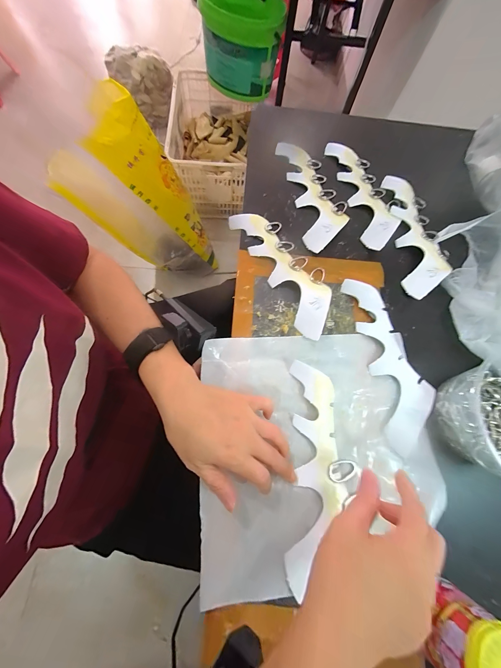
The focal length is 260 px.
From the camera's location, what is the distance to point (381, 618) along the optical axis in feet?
0.628

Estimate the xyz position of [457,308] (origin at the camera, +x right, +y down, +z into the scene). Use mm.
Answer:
(297, -41, 369)

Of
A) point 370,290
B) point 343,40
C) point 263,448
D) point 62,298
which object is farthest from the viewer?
point 343,40

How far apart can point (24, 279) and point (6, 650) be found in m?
1.310

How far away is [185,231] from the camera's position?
0.929 m

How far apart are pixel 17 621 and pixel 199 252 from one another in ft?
4.509

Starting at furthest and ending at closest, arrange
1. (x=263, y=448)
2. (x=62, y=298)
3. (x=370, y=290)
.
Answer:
(x=370, y=290), (x=263, y=448), (x=62, y=298)

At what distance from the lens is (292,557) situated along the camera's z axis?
288mm

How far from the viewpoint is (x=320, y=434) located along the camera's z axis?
314 millimetres

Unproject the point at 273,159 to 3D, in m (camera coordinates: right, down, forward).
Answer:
(0.042, -0.320, 0.431)

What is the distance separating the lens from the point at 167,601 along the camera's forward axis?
0.990 m

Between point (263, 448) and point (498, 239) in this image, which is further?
point (498, 239)

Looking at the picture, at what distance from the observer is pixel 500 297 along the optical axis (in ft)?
1.183

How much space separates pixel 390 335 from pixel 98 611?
1.309 metres

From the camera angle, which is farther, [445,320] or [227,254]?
[227,254]

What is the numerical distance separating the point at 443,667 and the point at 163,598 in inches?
42.25

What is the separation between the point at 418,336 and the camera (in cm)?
36.3

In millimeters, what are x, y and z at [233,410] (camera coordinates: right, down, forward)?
(-18, 75, 275)

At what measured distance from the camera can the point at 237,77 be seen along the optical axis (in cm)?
97.9

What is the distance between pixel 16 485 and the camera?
192 mm

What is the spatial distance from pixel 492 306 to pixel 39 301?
1.743ft

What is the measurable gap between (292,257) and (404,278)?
0.174 m

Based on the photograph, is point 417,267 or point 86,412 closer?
point 86,412
